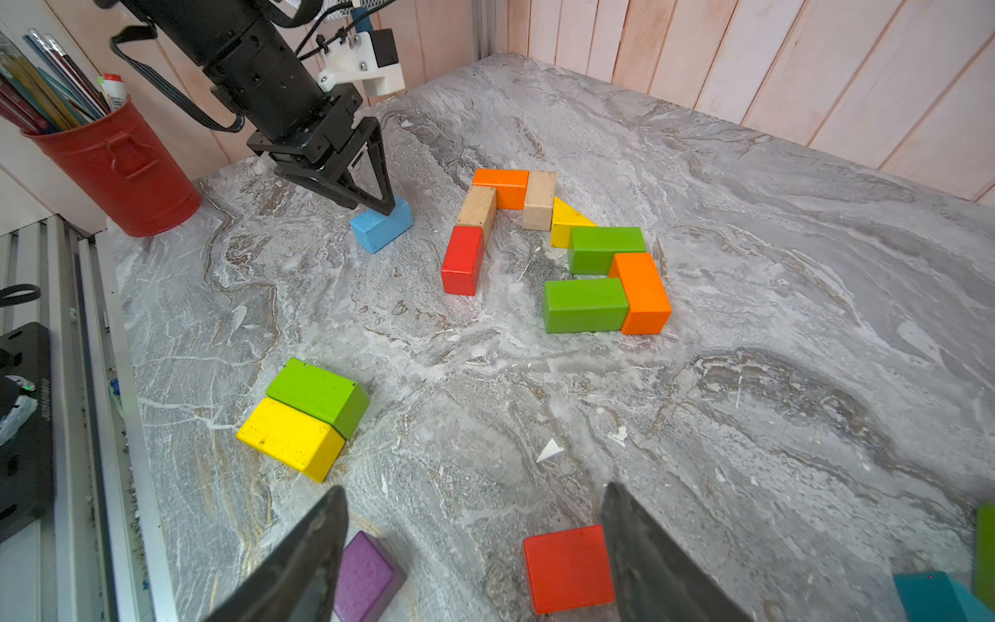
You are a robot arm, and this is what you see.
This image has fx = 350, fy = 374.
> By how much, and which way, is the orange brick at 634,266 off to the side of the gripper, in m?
right 0.126 meters
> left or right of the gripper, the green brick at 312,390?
left
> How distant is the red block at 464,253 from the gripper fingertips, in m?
0.237 meters
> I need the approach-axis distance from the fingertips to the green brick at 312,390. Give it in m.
0.128 meters
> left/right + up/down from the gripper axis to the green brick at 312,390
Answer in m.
left 0.115 meters, down 0.067 meters
